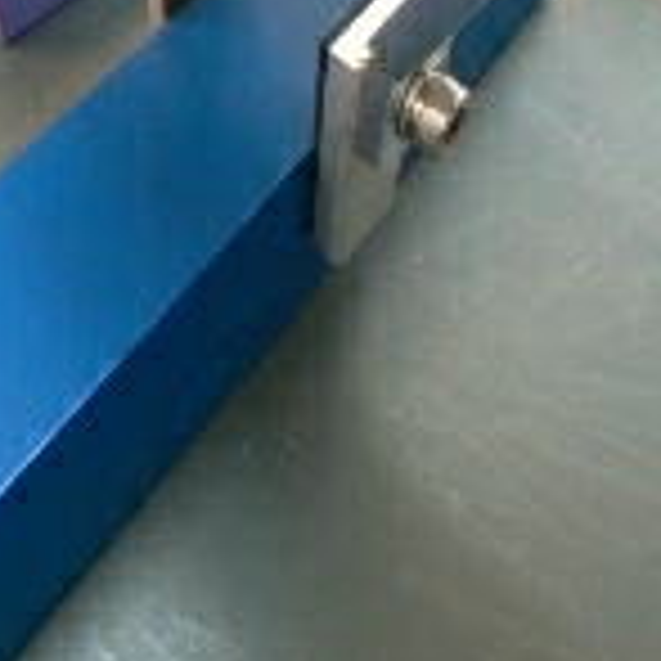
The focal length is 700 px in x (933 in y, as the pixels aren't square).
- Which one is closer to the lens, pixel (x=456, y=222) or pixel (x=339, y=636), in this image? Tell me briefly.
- Pixel (x=339, y=636), it seems.
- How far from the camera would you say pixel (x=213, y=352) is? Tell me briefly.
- 0.144 m, roughly.
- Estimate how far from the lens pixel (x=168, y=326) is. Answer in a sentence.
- The depth is 0.124 m.
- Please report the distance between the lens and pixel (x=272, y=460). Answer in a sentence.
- Its depth is about 0.140 m.
